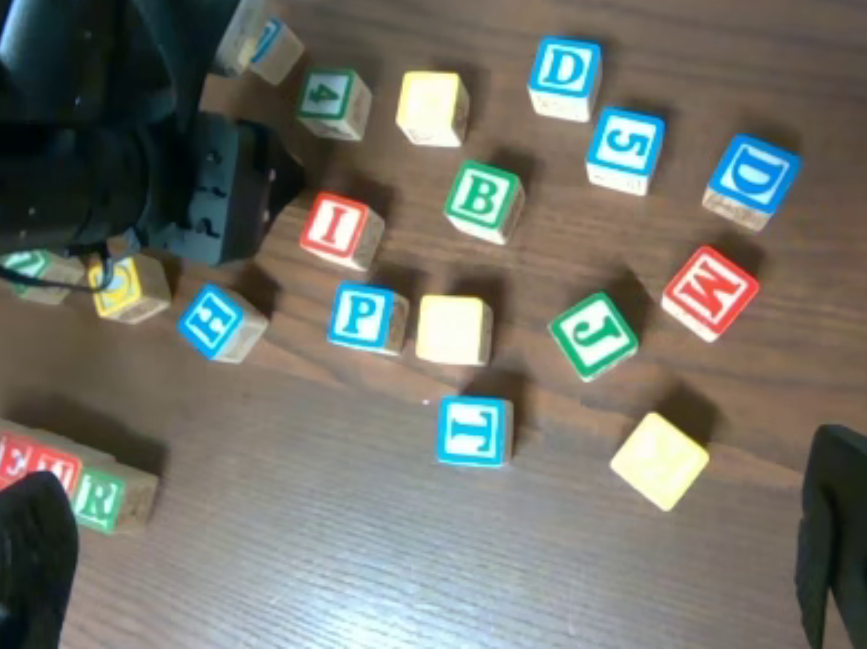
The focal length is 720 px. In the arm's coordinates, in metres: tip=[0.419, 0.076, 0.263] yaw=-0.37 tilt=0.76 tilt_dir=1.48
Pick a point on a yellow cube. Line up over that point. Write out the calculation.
Yellow cube: at (659, 461)
Spot straight below the gripper: (561, 480)
Offset right in the picture ≈ 0.043 m
Offset up in the picture ≈ 0.009 m
Picture right, in the arm's axes = (cos(yaw), sin(yaw)) = (cos(-0.37), sin(-0.37)) = (0.932, -0.362)
Picture up, in the arm's axes = (-sin(yaw), cos(yaw)) = (0.362, 0.932)
Move = offset right × picture right + offset up × picture up = 0.043 × (0.932, -0.362) + 0.009 × (0.362, 0.932) = (0.043, -0.007) m
Target = tip + move = (0.419, 0.076) + (0.043, -0.007) = (0.462, 0.069) m
Distance to move = √(0.043² + (-0.007)²) = 0.044 m
Lined up before the move (within 0.02 m)? 0.044 ≥ 0.02, so no
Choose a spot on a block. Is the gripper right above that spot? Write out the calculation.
Block: at (759, 170)
Spot straight below the gripper: (561, 480)
Offset right in the picture ≈ 0.096 m
Offset up in the picture ≈ 0.134 m
Picture right, in the arm's axes = (cos(yaw), sin(yaw)) = (cos(-0.37), sin(-0.37)) = (0.932, -0.362)
Picture up, in the arm's axes = (-sin(yaw), cos(yaw)) = (0.362, 0.932)
Move = offset right × picture right + offset up × picture up = 0.096 × (0.932, -0.362) + 0.134 × (0.362, 0.932) = (0.138, 0.090) m
Target = tip + move = (0.419, 0.076) + (0.138, 0.090) = (0.557, 0.166) m
Distance to move = √(0.138² + 0.090²) = 0.165 m
Lined up (within 0.02 m)? 0.165 ≥ 0.02, so no
